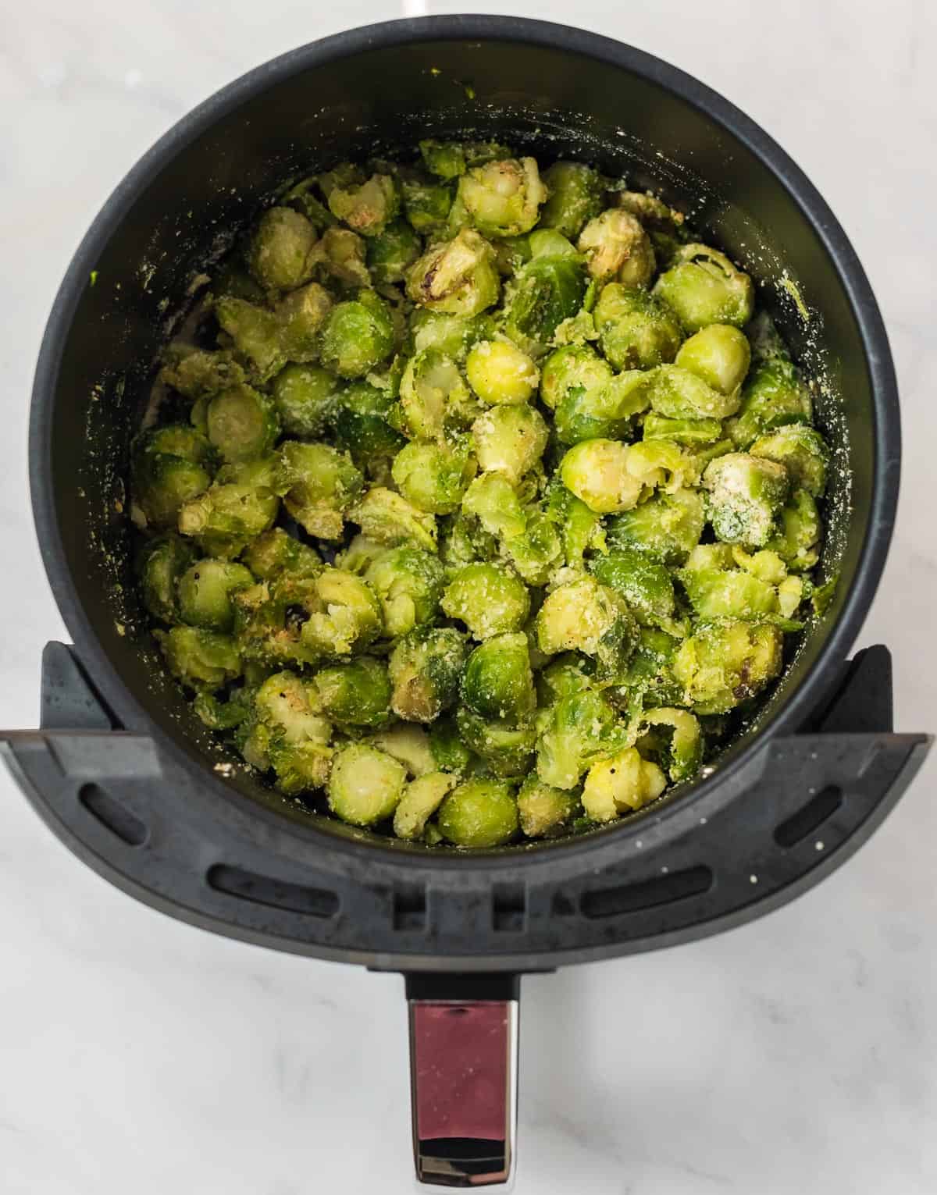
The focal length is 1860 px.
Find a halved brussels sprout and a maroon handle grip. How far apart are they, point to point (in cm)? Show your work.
Halved brussels sprout: at (727, 665), depth: about 55.9 cm
Maroon handle grip: at (464, 1090), depth: about 52.4 cm
Offset in the image plane: about 14.3 cm
Depth offset = 55.9 - 52.4 = 3.5 cm
Total distance = sqrt(offset in the image plane^2 + depth offset^2) = sqrt(14.3^2 + 3.5^2) = 14.7 cm
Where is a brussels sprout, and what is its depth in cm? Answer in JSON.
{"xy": [288, 734], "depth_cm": 57.1}
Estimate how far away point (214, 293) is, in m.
0.599
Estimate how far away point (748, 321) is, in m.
0.594
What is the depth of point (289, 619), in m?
0.583
